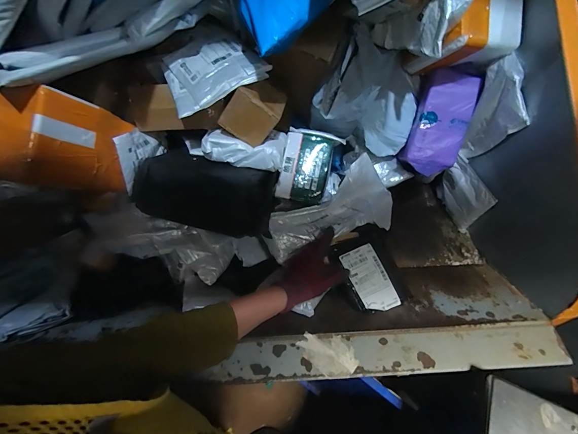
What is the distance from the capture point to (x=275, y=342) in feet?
1.685

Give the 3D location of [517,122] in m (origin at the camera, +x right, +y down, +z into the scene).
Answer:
(0.420, -0.173, 0.560)

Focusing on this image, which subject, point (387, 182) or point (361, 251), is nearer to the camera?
point (361, 251)

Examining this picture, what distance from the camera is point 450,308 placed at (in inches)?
22.22

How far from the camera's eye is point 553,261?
59.1cm

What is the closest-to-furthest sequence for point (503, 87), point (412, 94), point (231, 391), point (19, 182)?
point (19, 182) < point (503, 87) < point (412, 94) < point (231, 391)

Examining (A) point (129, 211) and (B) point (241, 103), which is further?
(A) point (129, 211)

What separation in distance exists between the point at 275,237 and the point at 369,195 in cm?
24.5

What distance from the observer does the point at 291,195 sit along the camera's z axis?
63.5 centimetres

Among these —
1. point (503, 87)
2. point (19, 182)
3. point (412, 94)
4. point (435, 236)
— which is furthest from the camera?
point (435, 236)

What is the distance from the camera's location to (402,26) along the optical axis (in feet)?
1.824

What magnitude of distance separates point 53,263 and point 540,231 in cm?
94.5

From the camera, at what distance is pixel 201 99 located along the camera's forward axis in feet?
1.778

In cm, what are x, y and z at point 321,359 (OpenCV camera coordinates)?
(5.3, 23.3, 49.7)

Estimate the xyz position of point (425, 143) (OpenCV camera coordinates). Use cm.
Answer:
(29.2, -15.8, 65.3)

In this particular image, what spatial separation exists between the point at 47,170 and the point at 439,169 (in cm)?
74.8

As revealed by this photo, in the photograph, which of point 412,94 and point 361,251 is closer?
point 361,251

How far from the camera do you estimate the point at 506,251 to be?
672 millimetres

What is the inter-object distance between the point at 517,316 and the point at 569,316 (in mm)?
75

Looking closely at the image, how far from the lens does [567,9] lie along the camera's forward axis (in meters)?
0.486

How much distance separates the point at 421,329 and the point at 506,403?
142 millimetres

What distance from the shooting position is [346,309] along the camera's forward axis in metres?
0.551

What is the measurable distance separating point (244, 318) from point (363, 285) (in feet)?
0.774
